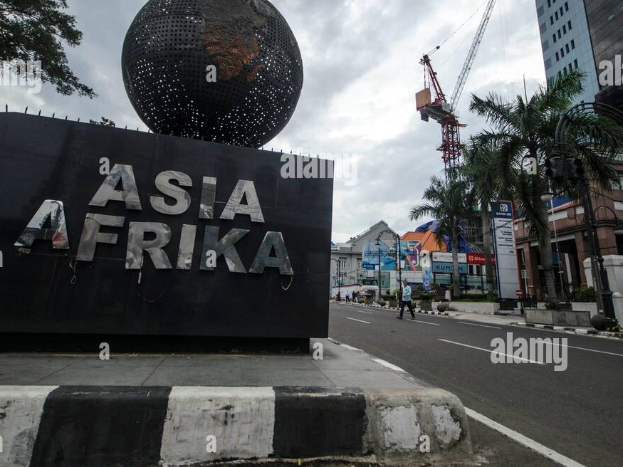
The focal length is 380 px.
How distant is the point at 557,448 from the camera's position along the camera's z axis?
119 inches

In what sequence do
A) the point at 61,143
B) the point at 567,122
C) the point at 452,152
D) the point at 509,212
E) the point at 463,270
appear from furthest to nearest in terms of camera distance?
the point at 452,152 > the point at 463,270 > the point at 509,212 > the point at 567,122 > the point at 61,143

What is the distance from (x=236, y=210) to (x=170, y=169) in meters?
0.86

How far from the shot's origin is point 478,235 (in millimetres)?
49185

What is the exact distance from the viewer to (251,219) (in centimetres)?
450

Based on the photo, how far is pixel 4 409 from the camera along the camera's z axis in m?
2.28

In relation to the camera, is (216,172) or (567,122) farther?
(567,122)

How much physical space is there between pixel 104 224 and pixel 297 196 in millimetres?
2122

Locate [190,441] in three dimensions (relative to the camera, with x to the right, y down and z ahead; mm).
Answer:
(-719, 1221, 2408)

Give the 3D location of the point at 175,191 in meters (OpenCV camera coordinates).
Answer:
(-1.50, -0.49, 4.23)

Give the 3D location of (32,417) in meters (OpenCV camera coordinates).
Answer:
(-1.57, 1.02, 2.28)

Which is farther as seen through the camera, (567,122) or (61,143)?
(567,122)

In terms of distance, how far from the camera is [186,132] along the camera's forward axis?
187 inches

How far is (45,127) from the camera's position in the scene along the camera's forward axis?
4011 millimetres

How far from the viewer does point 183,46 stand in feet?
13.6

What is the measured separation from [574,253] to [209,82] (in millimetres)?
36402

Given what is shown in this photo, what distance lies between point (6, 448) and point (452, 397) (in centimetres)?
274

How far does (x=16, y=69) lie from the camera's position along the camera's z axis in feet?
43.4

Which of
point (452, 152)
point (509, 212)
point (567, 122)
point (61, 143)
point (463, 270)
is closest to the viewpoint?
point (61, 143)

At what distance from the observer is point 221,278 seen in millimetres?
4327

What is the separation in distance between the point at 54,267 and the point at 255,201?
2.11 m

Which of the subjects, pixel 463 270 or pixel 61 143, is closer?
pixel 61 143

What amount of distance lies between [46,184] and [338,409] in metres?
3.59
